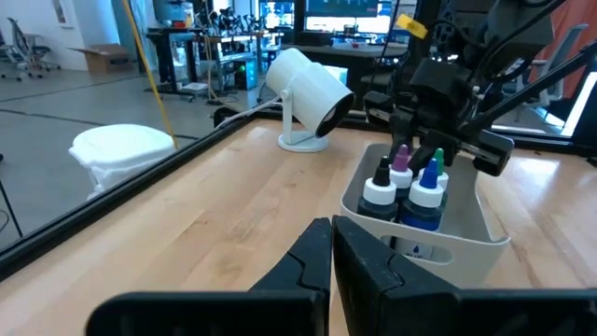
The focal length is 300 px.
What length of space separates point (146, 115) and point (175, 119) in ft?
1.063

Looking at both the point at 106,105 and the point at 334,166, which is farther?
the point at 106,105

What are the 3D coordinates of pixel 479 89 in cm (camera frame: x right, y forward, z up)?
(19.4, 32.5, 8.9)

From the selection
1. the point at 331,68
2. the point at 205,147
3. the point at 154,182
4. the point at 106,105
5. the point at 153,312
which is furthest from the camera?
the point at 106,105

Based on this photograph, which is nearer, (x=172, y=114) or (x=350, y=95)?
(x=350, y=95)

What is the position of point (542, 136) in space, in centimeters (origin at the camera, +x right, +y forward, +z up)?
(54.5, 67.4, 7.8)

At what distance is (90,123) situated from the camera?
2.947 metres

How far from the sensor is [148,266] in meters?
0.305

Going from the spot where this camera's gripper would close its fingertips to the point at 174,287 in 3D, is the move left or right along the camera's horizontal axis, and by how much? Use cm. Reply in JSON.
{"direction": "left", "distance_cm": 12.8}

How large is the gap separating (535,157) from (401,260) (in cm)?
70.4

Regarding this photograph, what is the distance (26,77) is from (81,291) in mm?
5990

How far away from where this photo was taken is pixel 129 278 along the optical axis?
0.952 feet

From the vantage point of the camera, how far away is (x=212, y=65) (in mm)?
4095

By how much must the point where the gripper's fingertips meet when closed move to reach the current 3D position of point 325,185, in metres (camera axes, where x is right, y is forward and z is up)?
(0.028, 0.366, -0.003)

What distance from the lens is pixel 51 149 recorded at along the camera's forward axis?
2.376 meters

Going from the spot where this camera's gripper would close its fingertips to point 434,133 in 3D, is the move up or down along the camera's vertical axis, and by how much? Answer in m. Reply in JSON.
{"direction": "up", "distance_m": 0.061}

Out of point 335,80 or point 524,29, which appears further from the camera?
point 335,80

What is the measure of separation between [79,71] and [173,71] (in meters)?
2.107

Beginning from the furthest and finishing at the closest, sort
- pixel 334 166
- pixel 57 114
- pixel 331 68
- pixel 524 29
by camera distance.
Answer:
1. pixel 57 114
2. pixel 331 68
3. pixel 334 166
4. pixel 524 29

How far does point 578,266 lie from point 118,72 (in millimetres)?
5626

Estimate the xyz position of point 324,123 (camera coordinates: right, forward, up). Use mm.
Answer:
(45, 582, 91)

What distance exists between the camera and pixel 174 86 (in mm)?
3940

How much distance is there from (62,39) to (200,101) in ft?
8.222

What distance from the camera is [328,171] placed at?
20.39 inches

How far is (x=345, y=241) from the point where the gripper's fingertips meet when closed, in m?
0.024

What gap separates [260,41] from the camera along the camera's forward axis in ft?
13.376

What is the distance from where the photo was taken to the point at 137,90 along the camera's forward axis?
422.6cm
